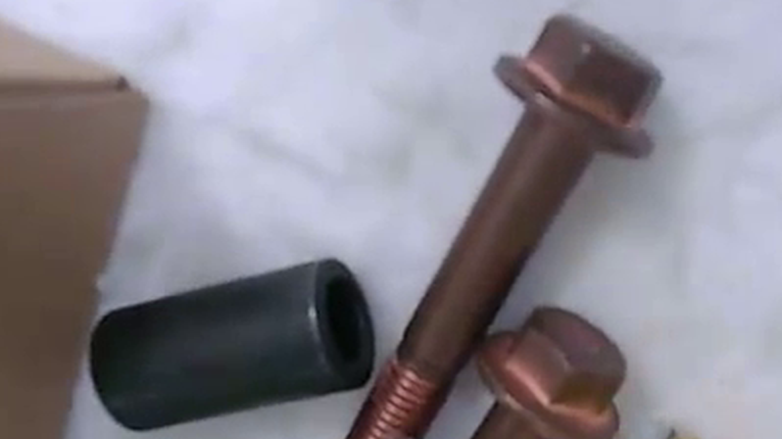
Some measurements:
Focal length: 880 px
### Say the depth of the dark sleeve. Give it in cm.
12.1 centimetres

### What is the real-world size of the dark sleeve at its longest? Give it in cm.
4.1 centimetres

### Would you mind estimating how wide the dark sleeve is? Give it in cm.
1.9 centimetres

